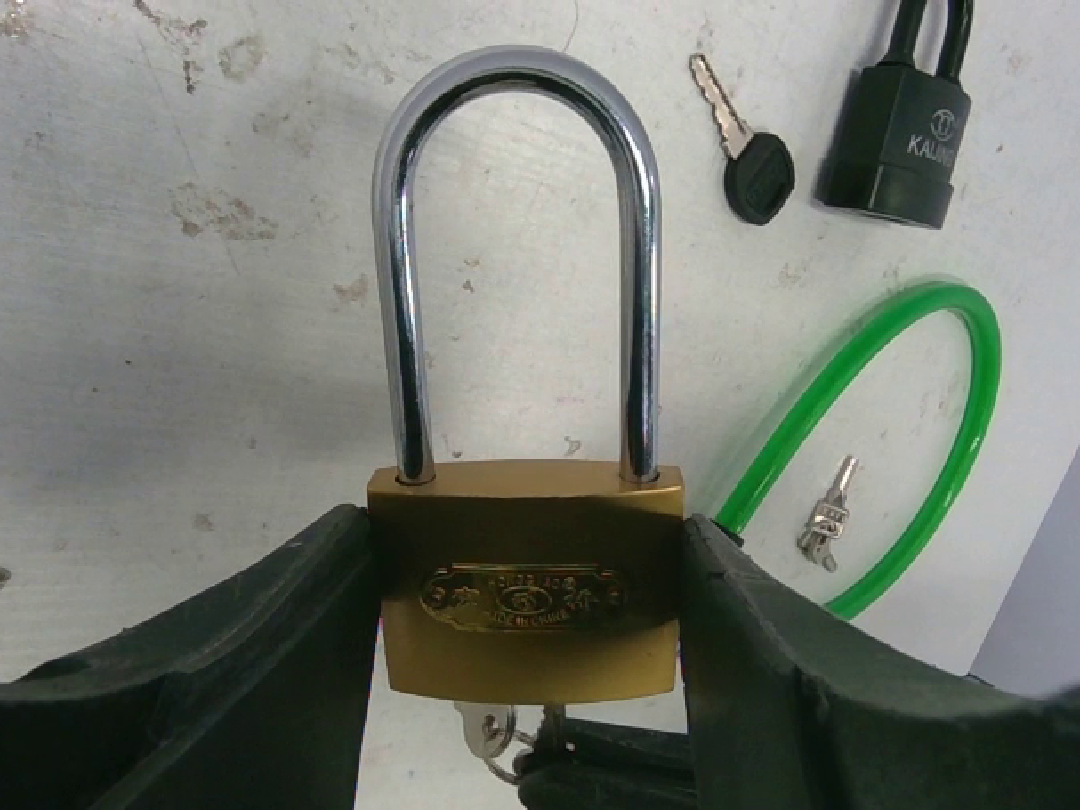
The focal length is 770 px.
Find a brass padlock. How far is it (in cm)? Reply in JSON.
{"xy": [527, 543], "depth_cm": 13.6}
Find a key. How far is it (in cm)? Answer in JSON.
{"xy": [758, 170], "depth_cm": 25.2}
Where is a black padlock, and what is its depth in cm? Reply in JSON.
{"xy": [885, 178], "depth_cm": 26.3}
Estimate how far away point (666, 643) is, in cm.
14.6
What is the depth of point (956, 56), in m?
0.28
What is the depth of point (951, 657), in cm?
59.6
